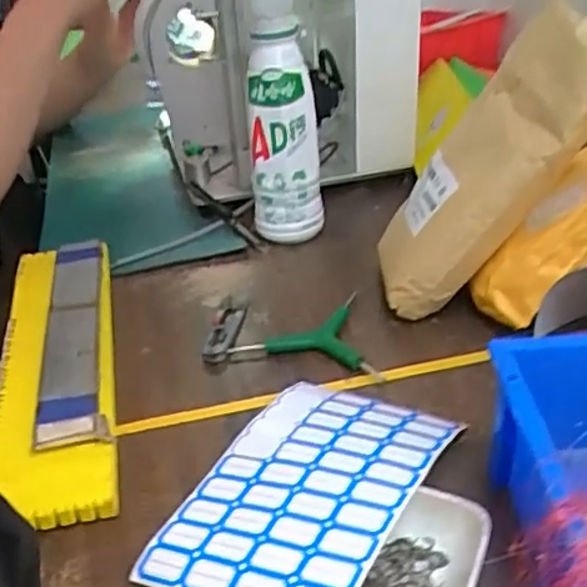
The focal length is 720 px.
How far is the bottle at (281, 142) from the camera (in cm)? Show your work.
Edges: (275, 17), (293, 243)
Actual size ≈ 20.9 cm
Size in pixels = √((293 − 275)² + (243 − 17)²) = 227 px
Depth = focal length × actual size / size in pixels = 720 × 20.9 / 227 = 66.3 cm
